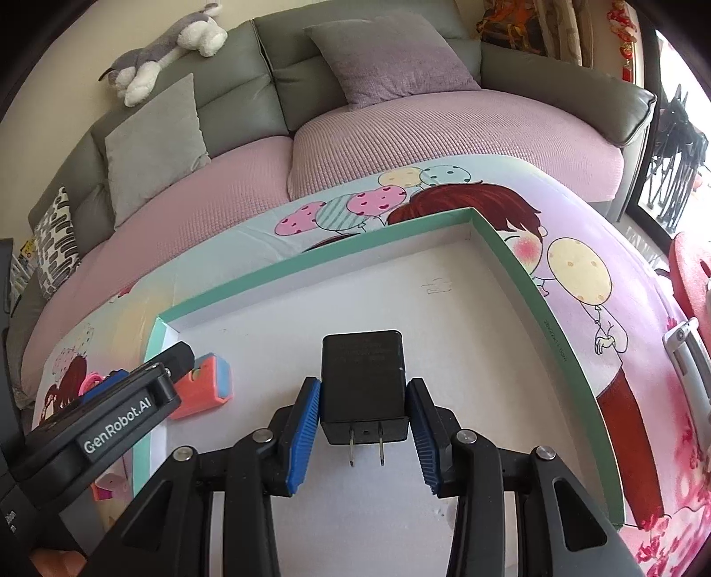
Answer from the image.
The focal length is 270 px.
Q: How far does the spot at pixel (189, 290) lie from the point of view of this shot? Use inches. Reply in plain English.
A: Relative to the camera, the spot at pixel (189, 290) sits at a depth of 10.2 inches.
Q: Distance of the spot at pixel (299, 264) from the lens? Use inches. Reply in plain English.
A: From where the picture was taken, the spot at pixel (299, 264) is about 7.8 inches away.
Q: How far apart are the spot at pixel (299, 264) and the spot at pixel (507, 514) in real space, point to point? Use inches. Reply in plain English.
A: The distance separating the spot at pixel (299, 264) and the spot at pixel (507, 514) is roughly 8.3 inches.
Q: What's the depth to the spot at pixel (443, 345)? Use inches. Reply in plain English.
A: The depth of the spot at pixel (443, 345) is 6.3 inches.
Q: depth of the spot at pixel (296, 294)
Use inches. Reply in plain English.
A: The camera is separated from the spot at pixel (296, 294) by 8.3 inches.
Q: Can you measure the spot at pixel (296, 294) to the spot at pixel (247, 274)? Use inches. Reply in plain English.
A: As the crow flies, the spot at pixel (296, 294) to the spot at pixel (247, 274) is 1.6 inches.
